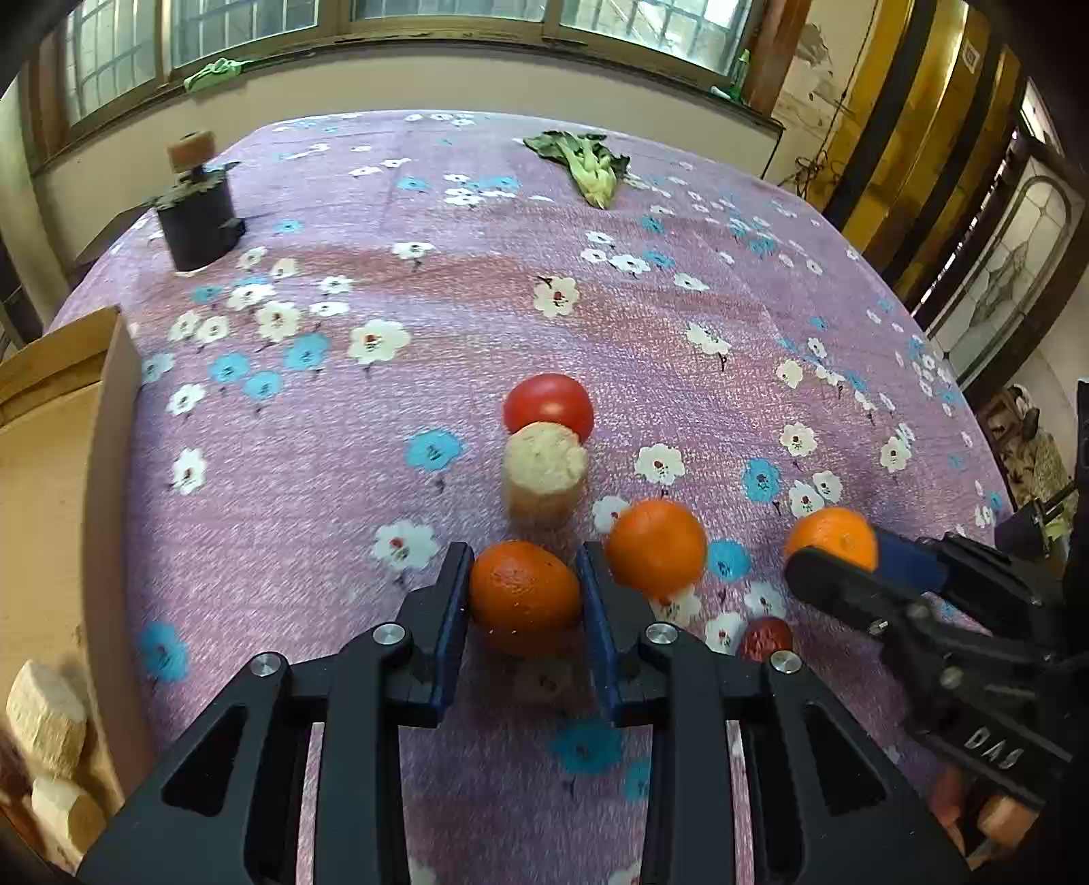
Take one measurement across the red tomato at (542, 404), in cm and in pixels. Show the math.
Physical size: about 3.2 cm
Opposite edges: (504, 400), (593, 410)
Apparent size = sqrt((593 - 504)^2 + (410 - 400)^2) = 90 px
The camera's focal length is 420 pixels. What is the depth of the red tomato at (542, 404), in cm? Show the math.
Distance from the camera = focal length * physical size / apparent size = 420 * 3.2 / 90 = 14.9 cm
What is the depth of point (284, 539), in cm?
12.6
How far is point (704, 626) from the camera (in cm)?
13.1
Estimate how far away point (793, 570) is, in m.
0.111
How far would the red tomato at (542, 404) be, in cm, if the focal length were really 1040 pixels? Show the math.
Distance from the camera = focal length * physical size / apparent size = 1040 * 3.2 / 90 = 37.0 cm
